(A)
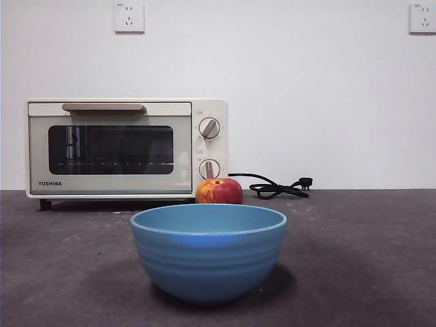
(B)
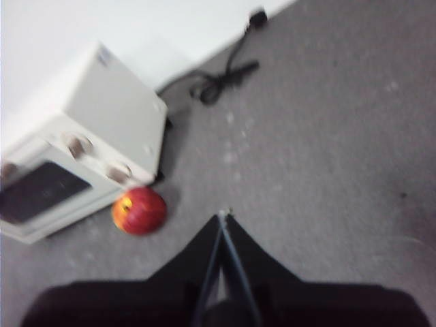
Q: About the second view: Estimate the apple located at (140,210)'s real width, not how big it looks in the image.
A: ~74 mm
